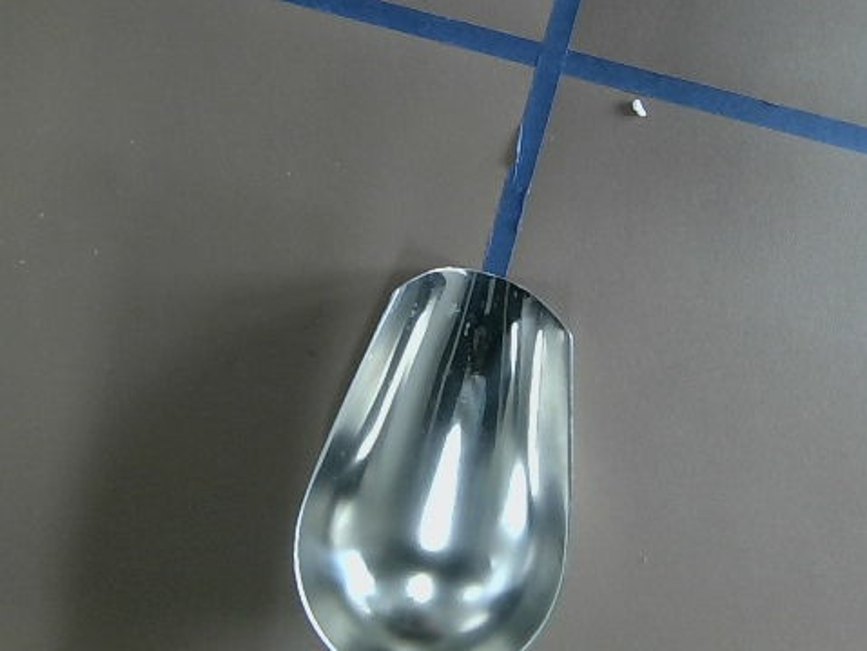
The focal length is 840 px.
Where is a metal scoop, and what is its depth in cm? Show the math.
Location: (434, 512)
Edge pixels: (317, 463), (569, 472)
Span in the image = √((569 − 317)² + (472 − 463)²) = 252 px
Actual span ≈ 9.7 cm
Distance from the camera = focal length × actual span ÷ span in the image = 840 × 9.7 ÷ 252 = 32.3 cm
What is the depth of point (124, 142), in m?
0.336
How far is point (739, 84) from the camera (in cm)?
33.7
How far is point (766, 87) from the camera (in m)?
0.337
